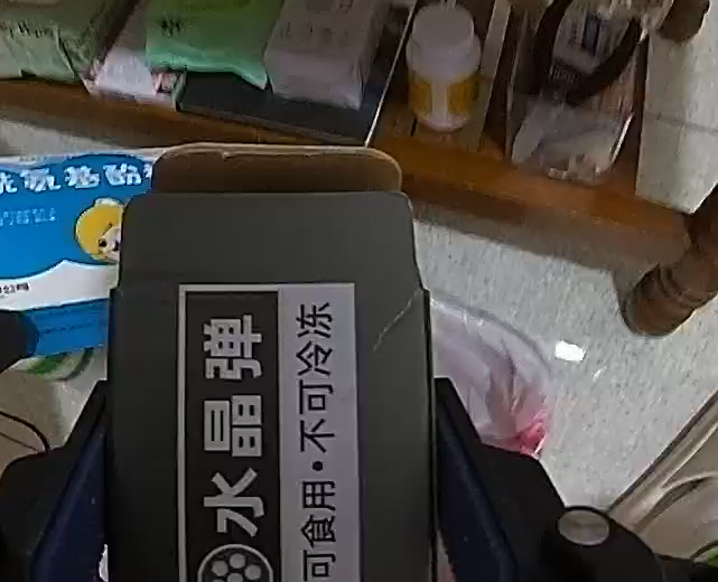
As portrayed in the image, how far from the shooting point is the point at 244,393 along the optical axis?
0.10 m

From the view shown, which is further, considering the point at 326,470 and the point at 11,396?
the point at 11,396

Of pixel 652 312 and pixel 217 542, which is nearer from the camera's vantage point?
pixel 217 542

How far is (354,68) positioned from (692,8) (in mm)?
434

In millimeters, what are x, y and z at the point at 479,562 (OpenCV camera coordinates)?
(17, 36, 85)

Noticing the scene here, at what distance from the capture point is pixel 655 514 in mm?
505

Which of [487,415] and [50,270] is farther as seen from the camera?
[487,415]

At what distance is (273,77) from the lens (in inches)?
18.00

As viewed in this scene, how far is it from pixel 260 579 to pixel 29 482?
0.04m

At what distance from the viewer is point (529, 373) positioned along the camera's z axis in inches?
14.70

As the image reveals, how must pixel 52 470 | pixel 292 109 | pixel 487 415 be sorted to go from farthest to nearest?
pixel 292 109 → pixel 487 415 → pixel 52 470

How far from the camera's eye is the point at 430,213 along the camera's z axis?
65.0cm

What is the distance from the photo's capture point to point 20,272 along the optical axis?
0.15 meters

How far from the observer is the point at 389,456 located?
103 millimetres

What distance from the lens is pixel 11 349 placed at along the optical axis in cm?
13.9

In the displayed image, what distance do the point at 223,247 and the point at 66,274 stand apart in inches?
2.66

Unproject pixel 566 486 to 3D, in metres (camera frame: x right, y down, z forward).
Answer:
(0.180, 0.169, 0.561)

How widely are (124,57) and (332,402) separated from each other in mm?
480

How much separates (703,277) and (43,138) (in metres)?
0.69

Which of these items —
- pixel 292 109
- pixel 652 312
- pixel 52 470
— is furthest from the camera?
pixel 652 312

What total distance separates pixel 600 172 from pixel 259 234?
385 millimetres

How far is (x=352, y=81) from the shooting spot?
0.44 m

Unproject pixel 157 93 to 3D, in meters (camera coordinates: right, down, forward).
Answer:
(-0.151, -0.149, 0.490)
